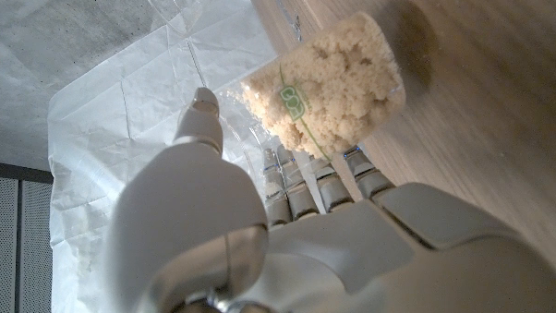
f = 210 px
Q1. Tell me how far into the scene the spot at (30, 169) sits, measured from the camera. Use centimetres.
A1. around 119.1 cm

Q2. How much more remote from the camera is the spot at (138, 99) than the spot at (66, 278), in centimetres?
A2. around 19.9 cm

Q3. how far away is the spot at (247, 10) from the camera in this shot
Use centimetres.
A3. around 75.0 cm

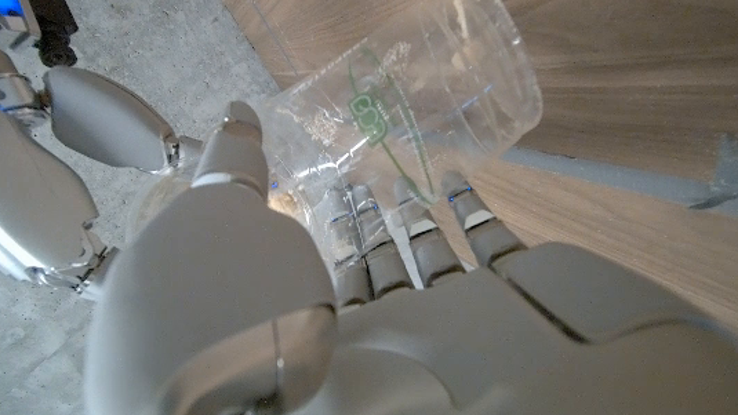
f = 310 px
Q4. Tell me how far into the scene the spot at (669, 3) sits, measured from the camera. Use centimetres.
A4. around 14.0 cm

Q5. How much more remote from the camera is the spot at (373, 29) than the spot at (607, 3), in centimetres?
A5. around 15.2 cm

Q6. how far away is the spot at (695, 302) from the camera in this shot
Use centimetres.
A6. around 23.2 cm

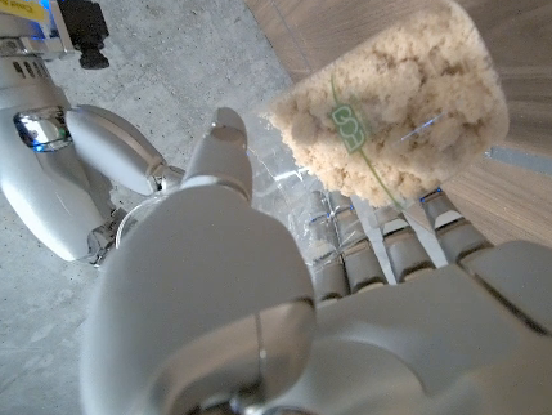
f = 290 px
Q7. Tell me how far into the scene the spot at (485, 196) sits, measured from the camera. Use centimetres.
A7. around 30.0 cm

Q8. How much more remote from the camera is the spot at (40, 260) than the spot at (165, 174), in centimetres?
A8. around 65.4 cm

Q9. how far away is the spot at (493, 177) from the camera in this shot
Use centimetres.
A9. around 26.7 cm

